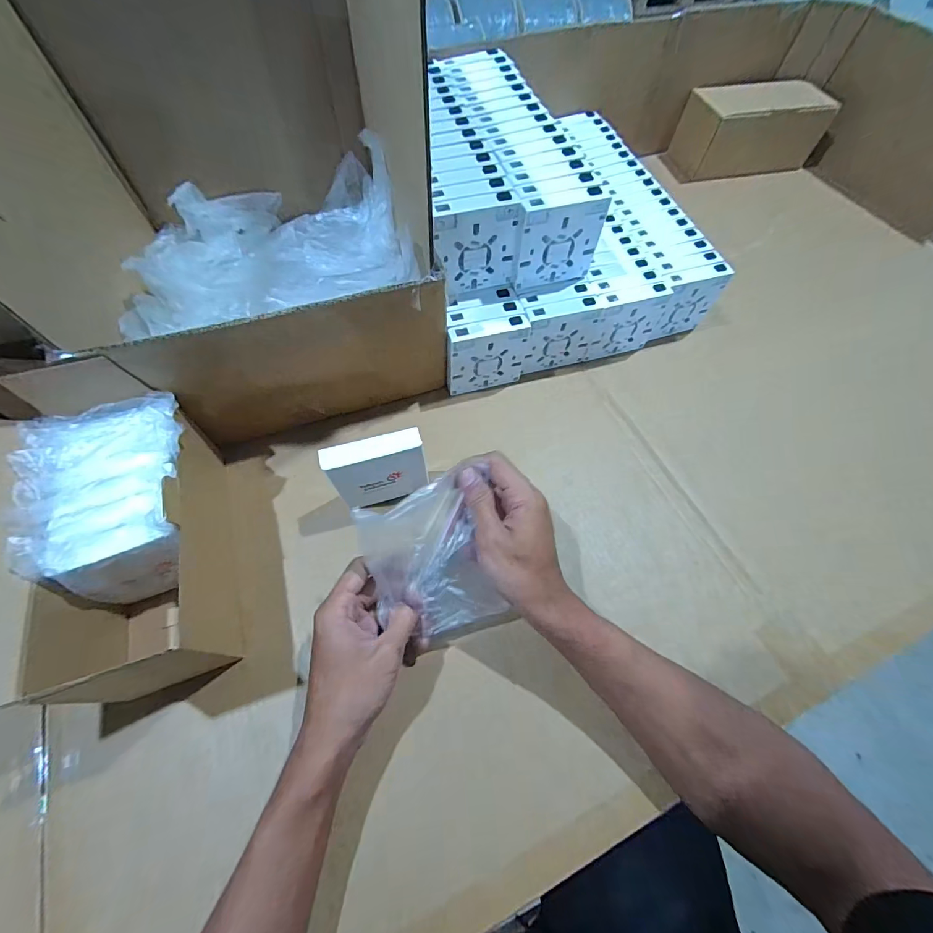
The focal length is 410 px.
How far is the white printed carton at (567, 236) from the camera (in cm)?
42.0
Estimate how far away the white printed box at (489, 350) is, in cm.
46.2
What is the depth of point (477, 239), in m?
0.398
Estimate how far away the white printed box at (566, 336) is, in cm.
47.7
